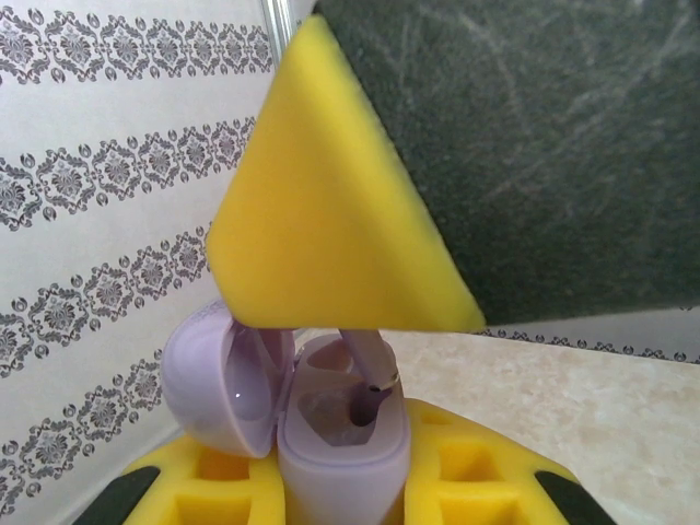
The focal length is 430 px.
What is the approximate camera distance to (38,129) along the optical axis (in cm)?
44.1

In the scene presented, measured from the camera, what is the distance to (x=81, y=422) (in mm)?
488

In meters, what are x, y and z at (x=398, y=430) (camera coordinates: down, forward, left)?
(0.025, 0.065, -0.008)

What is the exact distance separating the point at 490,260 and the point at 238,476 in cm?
5.2

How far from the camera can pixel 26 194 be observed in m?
0.435

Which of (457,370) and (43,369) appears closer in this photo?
(43,369)

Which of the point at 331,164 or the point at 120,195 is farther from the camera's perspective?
the point at 120,195

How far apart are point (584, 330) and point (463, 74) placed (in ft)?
2.322

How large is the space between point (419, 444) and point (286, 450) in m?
0.022

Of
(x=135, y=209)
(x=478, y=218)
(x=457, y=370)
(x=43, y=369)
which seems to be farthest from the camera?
(x=457, y=370)

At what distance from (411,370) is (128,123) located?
490mm

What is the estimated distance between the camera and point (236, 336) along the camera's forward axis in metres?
0.065

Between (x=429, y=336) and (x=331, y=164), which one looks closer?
(x=331, y=164)

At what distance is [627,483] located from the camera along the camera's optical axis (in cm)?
38.7

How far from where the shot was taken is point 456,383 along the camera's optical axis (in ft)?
1.847

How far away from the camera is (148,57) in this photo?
536 millimetres

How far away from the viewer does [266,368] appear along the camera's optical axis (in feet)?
0.235

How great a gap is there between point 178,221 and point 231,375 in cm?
56.9

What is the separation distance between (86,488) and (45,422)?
0.099 metres

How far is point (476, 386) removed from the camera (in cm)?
55.1

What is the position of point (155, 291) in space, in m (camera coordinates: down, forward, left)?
(0.033, 0.561, 0.244)

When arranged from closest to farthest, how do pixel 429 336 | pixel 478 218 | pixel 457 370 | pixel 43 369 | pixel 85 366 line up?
pixel 478 218, pixel 43 369, pixel 85 366, pixel 457 370, pixel 429 336

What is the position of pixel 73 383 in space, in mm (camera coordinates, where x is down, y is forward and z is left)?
(132, 480, 303)
